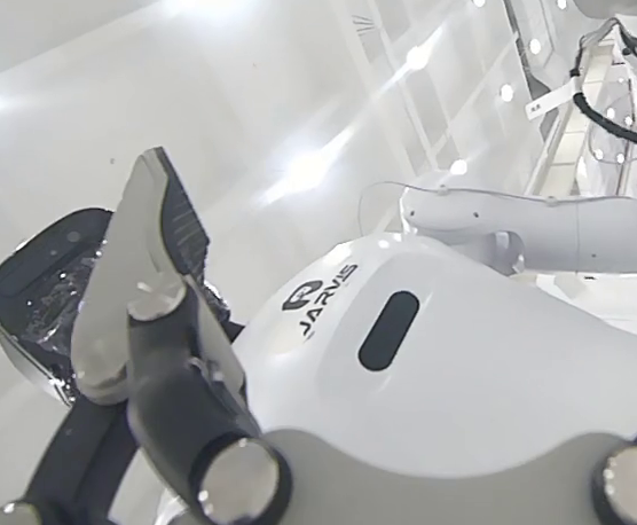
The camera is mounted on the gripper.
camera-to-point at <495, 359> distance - 1.3 feet.
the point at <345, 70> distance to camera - 14.3 feet.
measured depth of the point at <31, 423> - 12.2 feet.
